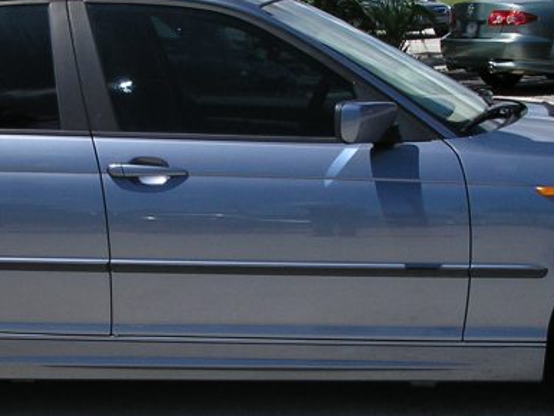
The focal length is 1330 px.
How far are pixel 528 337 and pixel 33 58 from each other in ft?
6.62

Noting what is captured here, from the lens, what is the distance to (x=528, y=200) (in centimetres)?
461

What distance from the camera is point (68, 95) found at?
4.71 metres

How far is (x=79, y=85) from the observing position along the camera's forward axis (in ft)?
15.5

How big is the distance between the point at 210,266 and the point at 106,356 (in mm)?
510

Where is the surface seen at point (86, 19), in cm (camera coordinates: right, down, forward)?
(-69, -69, 481)

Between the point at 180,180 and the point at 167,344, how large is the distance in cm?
59

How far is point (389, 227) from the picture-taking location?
15.1ft

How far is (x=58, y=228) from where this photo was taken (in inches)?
181

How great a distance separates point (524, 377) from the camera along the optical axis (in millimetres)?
4752

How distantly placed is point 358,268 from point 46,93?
1270 millimetres

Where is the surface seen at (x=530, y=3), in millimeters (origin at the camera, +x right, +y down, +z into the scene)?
(3027, -2452, 16281)

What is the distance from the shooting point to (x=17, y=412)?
199 inches

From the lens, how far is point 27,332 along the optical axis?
469cm

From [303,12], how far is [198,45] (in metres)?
0.63

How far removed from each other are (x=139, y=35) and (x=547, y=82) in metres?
14.3

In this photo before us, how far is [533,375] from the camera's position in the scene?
4739 millimetres

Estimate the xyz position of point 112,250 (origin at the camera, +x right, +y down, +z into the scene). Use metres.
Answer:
(-0.57, 0.15, 4.60)
